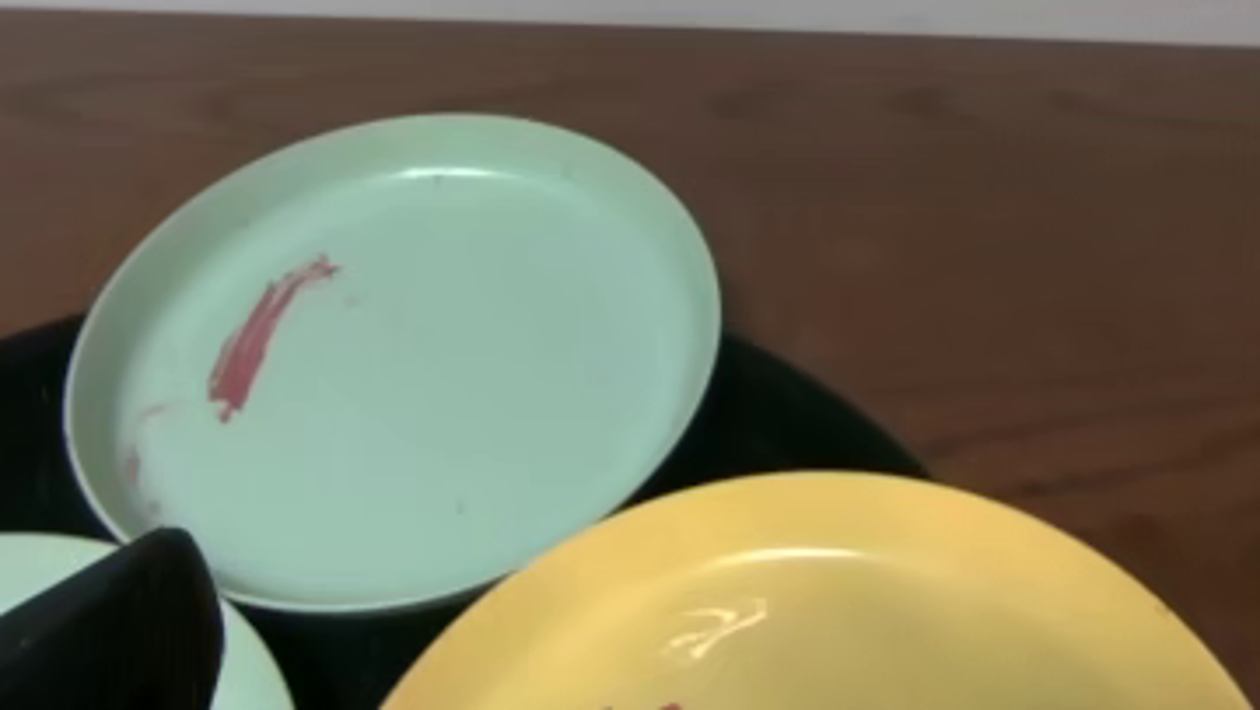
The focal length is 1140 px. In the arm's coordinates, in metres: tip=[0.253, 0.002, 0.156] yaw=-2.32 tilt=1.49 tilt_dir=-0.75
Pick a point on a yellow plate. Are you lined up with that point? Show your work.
Yellow plate: pixel (824, 666)
Spot straight below the gripper: below the picture
Gap right in the picture ≈ 0.023 m
Gap up in the picture ≈ 0.102 m
Picture right, in the arm's axes = (cos(yaw), sin(yaw)) = (cos(-2.32), sin(-2.32)) = (-0.681, -0.732)
Picture up, in the arm's axes = (-sin(yaw), cos(yaw)) = (0.732, -0.681)
Move = gap right × picture right + gap up × picture up = 0.023 × (-0.681, -0.732) + 0.102 × (0.732, -0.681) = (0.059, -0.086) m
New position = tip + move = (0.253, 0.002) + (0.059, -0.086) = (0.312, -0.084) m
Distance to move = √(0.059² + (-0.086)²) = 0.104 m
Lined up (within 0.02 m)? 0.104 ≥ 0.02, so no
